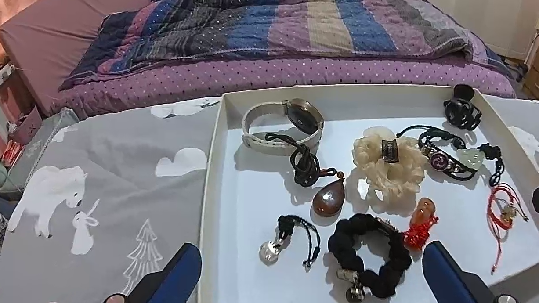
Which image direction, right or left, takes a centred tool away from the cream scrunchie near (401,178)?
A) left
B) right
A
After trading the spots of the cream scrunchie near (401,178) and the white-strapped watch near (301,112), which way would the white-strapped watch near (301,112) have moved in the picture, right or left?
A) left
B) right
B
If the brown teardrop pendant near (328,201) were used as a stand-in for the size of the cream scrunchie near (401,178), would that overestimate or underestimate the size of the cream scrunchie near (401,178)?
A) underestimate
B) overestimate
A
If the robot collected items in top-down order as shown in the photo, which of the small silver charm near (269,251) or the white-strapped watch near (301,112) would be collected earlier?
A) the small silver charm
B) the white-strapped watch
B
